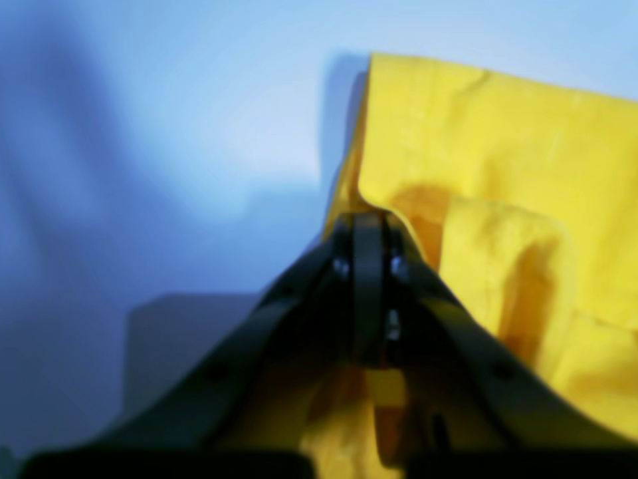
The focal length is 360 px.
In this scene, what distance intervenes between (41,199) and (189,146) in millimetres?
58

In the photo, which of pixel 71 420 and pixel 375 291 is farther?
pixel 71 420

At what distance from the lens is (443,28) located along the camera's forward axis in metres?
0.134

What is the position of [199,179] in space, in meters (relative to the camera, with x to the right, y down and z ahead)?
(-0.043, -0.021, 0.137)

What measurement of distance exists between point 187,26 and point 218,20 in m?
0.012

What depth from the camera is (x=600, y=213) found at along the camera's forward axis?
130mm

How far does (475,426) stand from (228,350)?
1.82 inches

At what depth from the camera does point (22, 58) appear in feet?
0.493

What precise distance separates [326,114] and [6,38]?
0.418 ft

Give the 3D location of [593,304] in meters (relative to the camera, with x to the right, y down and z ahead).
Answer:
(0.104, 0.025, 0.125)

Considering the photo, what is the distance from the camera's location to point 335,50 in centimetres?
13.6

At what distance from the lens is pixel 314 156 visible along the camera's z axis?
5.23 inches

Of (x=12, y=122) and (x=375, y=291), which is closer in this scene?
(x=375, y=291)

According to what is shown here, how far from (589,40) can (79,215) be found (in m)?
0.207

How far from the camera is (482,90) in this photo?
0.418ft

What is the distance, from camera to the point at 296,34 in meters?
0.138

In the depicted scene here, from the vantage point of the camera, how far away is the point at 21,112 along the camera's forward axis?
0.148m

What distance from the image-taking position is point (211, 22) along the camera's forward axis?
0.466 feet

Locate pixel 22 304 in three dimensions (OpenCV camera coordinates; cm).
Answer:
(-10.5, 2.3, 14.2)

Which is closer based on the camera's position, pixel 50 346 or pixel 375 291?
pixel 375 291

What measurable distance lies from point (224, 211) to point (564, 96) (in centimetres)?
13.4
